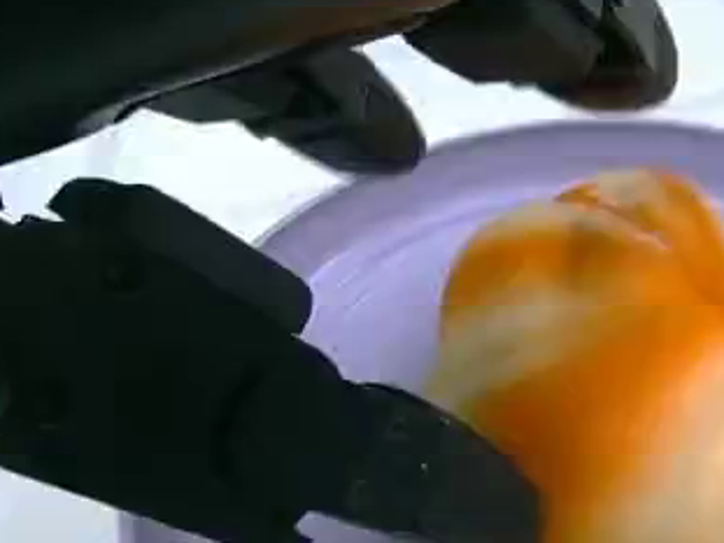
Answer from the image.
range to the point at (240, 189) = 33.1 centimetres
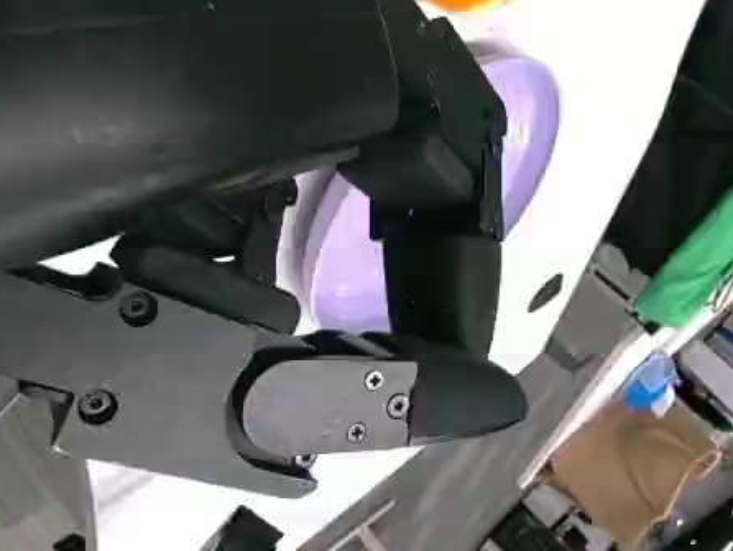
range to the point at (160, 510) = 43.3 centimetres
